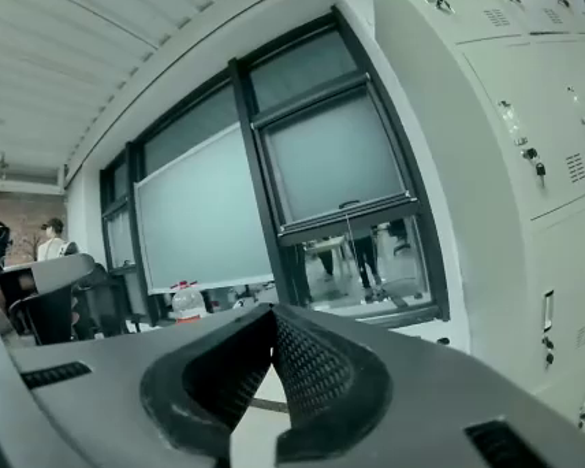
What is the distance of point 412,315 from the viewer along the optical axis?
1.13 metres

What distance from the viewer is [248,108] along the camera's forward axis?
1299 millimetres

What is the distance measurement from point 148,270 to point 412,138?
248.2cm

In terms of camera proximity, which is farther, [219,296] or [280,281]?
[219,296]

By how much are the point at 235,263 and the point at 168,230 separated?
81.2cm

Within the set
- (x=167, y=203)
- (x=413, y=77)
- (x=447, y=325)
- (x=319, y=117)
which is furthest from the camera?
(x=167, y=203)

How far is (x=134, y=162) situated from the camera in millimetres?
1896

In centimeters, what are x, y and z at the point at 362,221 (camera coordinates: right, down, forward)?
(39.4, -6.7, 113.9)

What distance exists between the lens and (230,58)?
1.29 meters

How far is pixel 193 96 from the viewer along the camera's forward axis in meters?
1.55

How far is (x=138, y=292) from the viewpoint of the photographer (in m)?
2.00

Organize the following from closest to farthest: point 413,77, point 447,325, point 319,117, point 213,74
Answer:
point 413,77 → point 447,325 → point 319,117 → point 213,74

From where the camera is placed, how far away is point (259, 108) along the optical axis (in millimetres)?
1439

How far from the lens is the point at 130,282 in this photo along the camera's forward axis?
2052mm

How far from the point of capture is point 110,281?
114.0cm

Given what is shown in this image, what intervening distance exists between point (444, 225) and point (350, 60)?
1.28 m

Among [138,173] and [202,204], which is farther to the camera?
[138,173]

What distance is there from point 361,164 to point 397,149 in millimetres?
224

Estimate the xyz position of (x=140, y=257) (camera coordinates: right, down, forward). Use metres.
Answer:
(-1.581, 0.297, 1.853)

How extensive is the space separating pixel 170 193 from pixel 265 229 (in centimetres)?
111.5

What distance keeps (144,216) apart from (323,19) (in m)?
2.49

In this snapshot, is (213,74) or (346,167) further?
(213,74)

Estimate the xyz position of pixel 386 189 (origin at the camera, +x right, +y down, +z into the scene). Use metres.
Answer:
(0.545, -0.245, 1.137)
